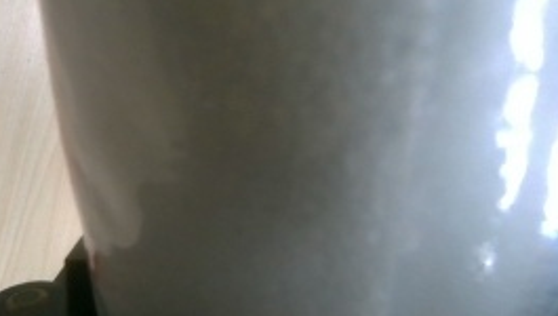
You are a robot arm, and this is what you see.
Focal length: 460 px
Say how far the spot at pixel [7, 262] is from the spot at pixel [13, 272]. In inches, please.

Around 0.4 inches

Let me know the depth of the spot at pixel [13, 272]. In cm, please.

Around 24.0 centimeters

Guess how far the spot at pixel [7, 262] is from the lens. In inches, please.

Around 9.1 inches

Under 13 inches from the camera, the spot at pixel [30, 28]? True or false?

True

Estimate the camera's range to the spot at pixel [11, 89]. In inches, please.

Around 7.7 inches

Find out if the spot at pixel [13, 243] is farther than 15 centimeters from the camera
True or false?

True

